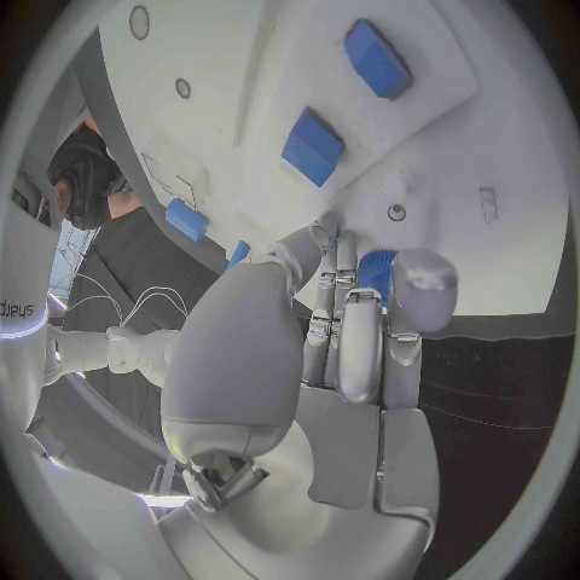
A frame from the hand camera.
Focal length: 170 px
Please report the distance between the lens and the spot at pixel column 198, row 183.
Approx. 5.2 inches
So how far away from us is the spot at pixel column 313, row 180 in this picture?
Approx. 2.6 inches
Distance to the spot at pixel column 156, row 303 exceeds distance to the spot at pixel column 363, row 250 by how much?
Approx. 35.0 inches
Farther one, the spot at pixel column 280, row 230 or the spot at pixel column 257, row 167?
The spot at pixel column 280, row 230
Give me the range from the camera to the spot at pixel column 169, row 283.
Approx. 43.5 inches
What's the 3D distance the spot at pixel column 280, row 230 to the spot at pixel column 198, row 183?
Approx. 3.6 inches
